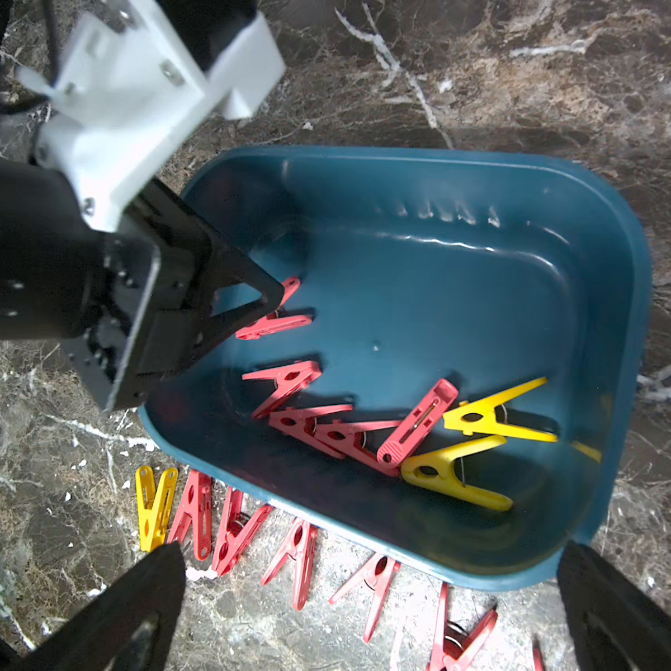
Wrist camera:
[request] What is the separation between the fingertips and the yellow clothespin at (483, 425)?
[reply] It measures 4.8 in.
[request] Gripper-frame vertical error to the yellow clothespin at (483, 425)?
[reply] You'd move 1.5 in down.
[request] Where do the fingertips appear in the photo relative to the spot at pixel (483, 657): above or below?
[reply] In the photo, the fingertips are above the spot at pixel (483, 657).
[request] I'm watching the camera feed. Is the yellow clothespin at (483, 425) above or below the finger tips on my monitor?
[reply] In the 2D image, the yellow clothespin at (483, 425) is above the finger tips.
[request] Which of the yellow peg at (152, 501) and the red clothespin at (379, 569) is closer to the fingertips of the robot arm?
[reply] The closer one is the red clothespin.
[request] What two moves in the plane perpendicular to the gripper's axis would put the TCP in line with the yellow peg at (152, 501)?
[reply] Move 6.4 in left and 5.4 in down.
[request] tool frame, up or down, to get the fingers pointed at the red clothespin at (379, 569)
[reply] Go down.
